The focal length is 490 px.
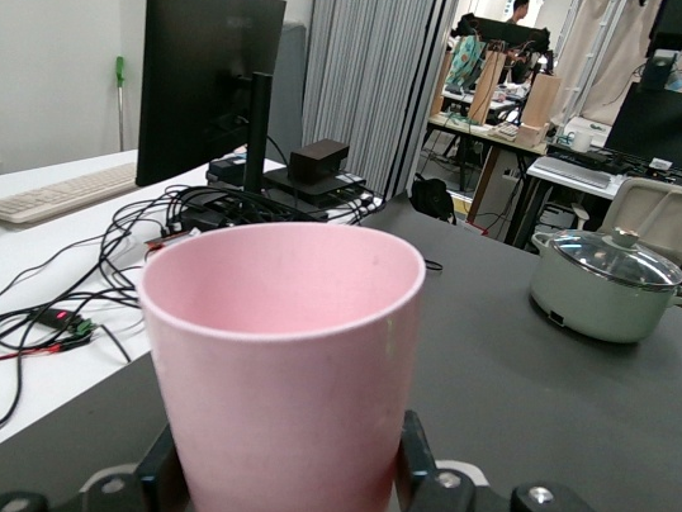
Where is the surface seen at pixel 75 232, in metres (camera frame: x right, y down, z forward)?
(-0.516, -0.045, 0.936)

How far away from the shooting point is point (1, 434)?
0.52 metres

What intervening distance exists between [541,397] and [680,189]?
143.1 centimetres

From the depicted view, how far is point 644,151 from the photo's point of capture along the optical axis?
2.34 m

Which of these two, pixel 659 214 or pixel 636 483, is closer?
pixel 636 483

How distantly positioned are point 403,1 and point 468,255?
5.050ft

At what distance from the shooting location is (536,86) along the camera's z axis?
2.47 metres

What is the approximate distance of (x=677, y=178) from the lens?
2.24 metres

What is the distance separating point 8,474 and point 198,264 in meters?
0.50

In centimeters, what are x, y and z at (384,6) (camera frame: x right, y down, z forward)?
(19.8, -113.9, 227.5)

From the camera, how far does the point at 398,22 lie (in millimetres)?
2264

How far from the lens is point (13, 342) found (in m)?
0.64

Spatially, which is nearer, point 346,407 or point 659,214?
point 346,407

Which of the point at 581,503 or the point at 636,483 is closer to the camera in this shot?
the point at 581,503

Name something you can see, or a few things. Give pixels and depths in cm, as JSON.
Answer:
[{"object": "pink cup", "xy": [285, 385], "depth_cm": 9.3}]

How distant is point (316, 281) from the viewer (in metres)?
0.15

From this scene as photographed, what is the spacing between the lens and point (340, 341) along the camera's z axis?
0.09 metres

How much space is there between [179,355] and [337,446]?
0.04 meters
